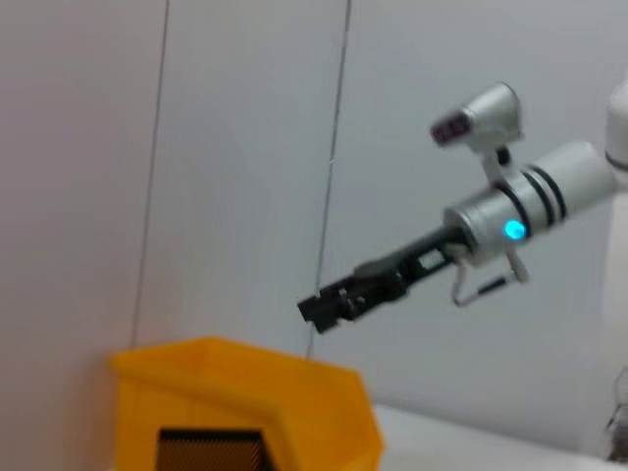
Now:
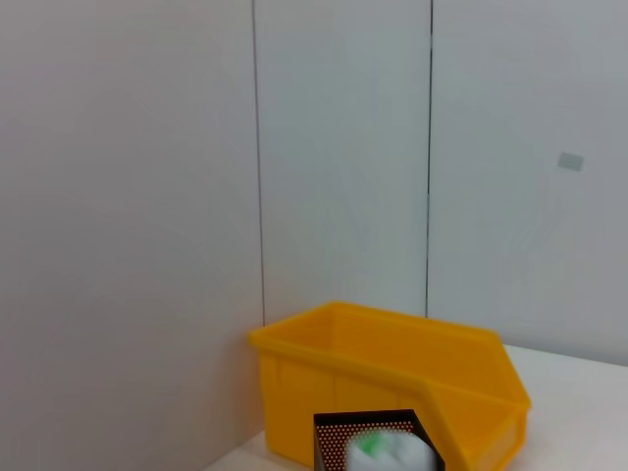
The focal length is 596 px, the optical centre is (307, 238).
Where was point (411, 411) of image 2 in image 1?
[260, 431]
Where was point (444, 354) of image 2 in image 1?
[308, 393]
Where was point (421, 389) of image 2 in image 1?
[274, 413]
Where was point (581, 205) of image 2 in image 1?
[454, 275]
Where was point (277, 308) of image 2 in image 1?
[148, 336]
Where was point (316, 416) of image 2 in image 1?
[161, 429]
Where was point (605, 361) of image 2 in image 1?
[468, 427]
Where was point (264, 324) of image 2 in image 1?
[131, 350]
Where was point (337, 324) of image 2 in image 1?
[208, 359]
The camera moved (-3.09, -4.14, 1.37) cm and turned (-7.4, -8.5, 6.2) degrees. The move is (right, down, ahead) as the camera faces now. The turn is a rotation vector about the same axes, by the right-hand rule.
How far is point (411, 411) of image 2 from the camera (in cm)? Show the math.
Match in image 1: (260, 431)
Lens distortion: small
With the camera's turn undone = (260, 431) rotated by (7.4, 8.5, -6.2) degrees = (365, 348)
Parallax in y = 348 - 411 = -63 px
Pixels from centre = 348 - 238 = 110 px
Depth = (focal length * move down - pixels from centre * move ahead) / parallax = (596 * (-4.14) - 110 * 1.37) / (-63) = (-2467.44 - 150.7) / (-63) = -2618.14 / (-63) = 41.6 cm
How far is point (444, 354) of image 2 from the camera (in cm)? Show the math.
Match in image 1: (308, 393)
Lens distortion: small
With the camera's turn undone = (308, 393) rotated by (7.4, 8.5, -6.2) degrees = (408, 309)
Parallax in y = 309 - 354 = -45 px
Pixels from centre = 309 - 238 = 71 px
Depth = (focal length * move down - pixels from centre * move ahead) / parallax = (596 * (-4.14) - 71 * 1.37) / (-45) = (-2467.44 - 97.27) / (-45) = -2564.71 / (-45) = 57.0 cm
